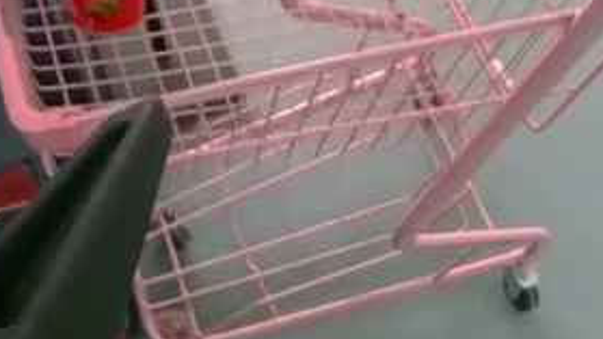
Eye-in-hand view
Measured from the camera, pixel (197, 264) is 108.7 cm away.
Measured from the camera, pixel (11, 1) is 55.2 cm away.
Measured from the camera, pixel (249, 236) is 113.9 cm away.
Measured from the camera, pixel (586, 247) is 118.7 cm away.
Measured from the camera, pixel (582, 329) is 112.4 cm away.
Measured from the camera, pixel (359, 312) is 112.2 cm away.
